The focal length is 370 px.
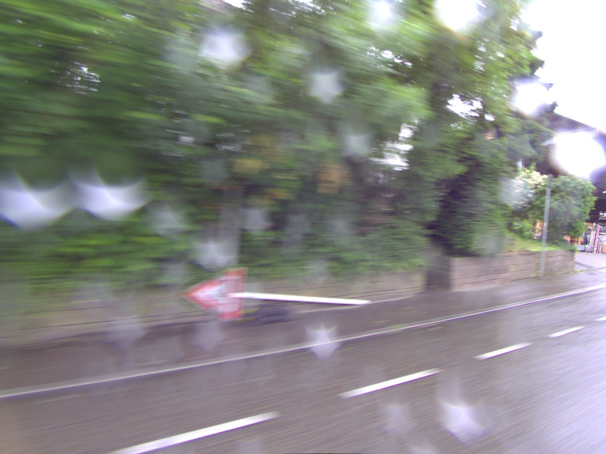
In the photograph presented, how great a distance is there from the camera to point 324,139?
5271 mm

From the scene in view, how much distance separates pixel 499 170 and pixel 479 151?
2.72 feet

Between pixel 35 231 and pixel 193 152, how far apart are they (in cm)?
217

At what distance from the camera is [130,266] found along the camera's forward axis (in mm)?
5353

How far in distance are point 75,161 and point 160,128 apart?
1124 mm

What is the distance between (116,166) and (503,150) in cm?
907

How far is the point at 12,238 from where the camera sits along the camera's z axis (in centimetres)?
492

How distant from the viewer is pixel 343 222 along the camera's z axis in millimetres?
7082

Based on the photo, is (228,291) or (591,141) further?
(591,141)

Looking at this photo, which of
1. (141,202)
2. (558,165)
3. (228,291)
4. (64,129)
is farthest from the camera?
(558,165)

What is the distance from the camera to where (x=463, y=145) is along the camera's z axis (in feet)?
28.0

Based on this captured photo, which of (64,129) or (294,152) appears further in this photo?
(294,152)

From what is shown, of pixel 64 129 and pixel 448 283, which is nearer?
pixel 64 129

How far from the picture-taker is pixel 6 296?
16.0ft

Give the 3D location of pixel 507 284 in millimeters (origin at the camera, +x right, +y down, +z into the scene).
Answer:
(5489, 1487, 9631)

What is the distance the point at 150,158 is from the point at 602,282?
41.7 ft

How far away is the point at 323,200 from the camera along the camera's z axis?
21.4 feet

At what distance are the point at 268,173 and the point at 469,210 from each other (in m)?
5.88

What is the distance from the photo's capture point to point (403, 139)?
627 cm

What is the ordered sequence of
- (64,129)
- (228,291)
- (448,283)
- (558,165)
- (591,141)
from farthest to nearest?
(558,165)
(591,141)
(448,283)
(228,291)
(64,129)

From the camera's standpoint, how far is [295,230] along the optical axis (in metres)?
6.63

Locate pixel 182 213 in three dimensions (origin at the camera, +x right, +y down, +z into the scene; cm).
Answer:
(-175, -18, 560)

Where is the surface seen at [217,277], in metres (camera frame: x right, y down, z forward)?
(-1.35, 0.77, 6.05)
